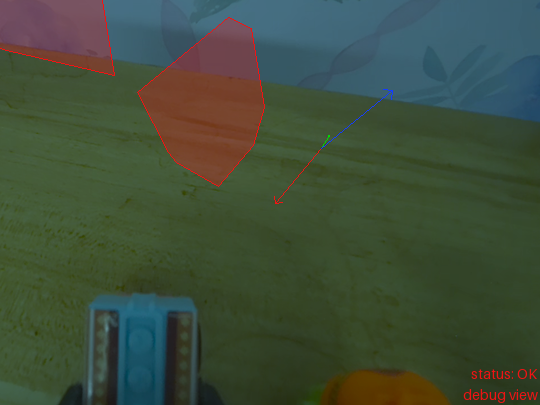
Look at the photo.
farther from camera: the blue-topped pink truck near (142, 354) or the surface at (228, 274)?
The surface at (228, 274).
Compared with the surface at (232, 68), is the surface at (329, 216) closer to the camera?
Yes.
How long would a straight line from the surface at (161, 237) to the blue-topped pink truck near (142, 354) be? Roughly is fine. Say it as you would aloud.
Sixty-two millimetres.
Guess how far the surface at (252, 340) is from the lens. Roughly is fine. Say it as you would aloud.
One hundred twenty-nine millimetres.
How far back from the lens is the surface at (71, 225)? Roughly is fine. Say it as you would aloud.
One hundred twenty-eight millimetres.
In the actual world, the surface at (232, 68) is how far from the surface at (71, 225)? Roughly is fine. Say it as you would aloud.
Three hundred forty-five millimetres.
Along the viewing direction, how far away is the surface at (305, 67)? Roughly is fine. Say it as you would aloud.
Four hundred forty millimetres.
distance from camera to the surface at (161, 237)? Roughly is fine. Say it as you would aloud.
One hundred thirty-six millimetres.
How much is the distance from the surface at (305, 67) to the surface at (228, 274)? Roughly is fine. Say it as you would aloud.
Three hundred forty-six millimetres.
